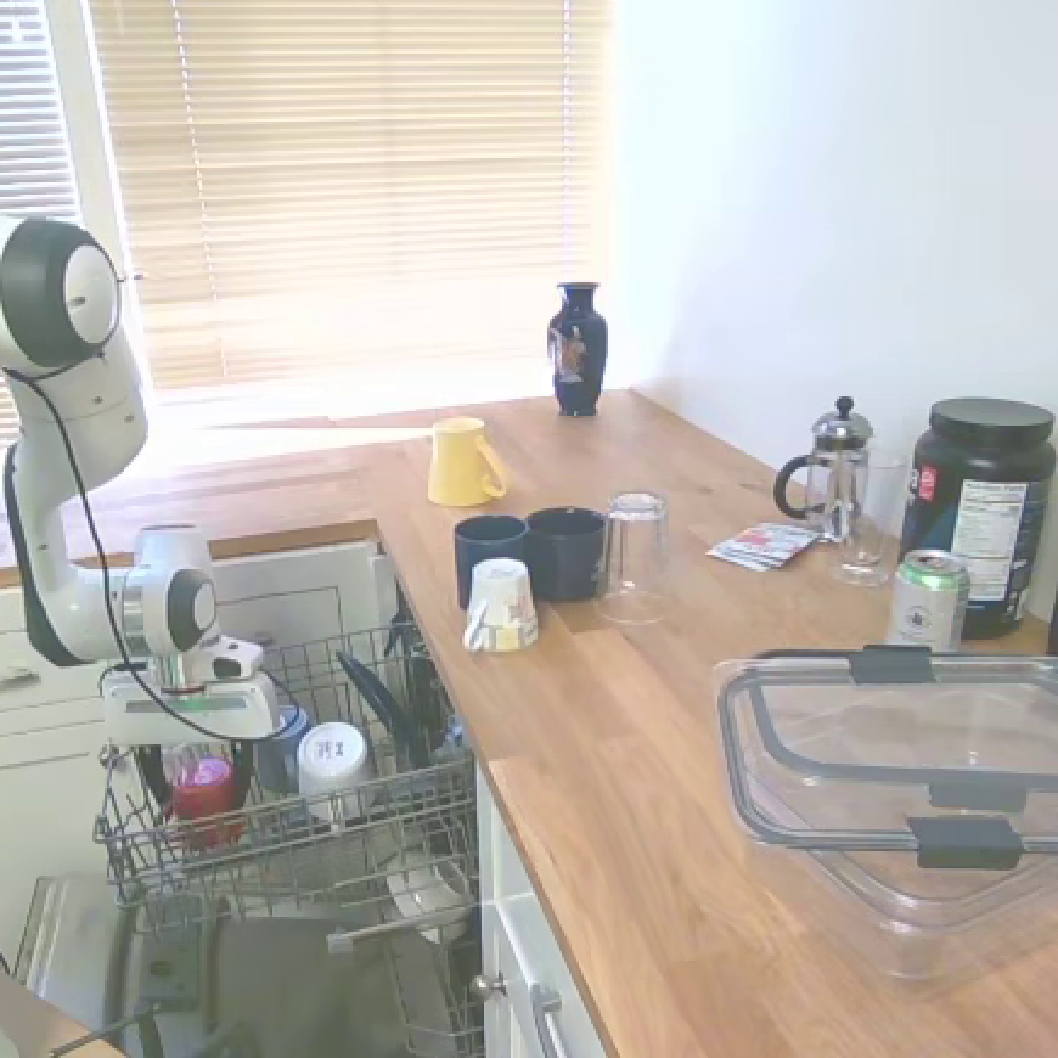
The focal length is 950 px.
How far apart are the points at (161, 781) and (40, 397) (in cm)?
51.9
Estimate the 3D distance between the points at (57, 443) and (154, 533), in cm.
22.8
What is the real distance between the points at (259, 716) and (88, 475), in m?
0.37
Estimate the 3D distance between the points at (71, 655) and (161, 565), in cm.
12.8
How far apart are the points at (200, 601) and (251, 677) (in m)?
0.13
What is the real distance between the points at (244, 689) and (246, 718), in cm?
3.7
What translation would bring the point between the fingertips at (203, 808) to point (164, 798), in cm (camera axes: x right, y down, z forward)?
-4.3, -1.4, -1.1
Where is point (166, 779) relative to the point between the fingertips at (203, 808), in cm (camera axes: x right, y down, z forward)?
-4.2, -3.6, -0.4
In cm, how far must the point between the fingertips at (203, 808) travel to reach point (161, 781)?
5.9
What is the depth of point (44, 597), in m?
0.95
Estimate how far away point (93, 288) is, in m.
0.67
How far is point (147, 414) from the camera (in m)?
0.86
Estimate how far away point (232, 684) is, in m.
1.08
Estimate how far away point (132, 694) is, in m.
1.10
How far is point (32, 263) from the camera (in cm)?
64.1
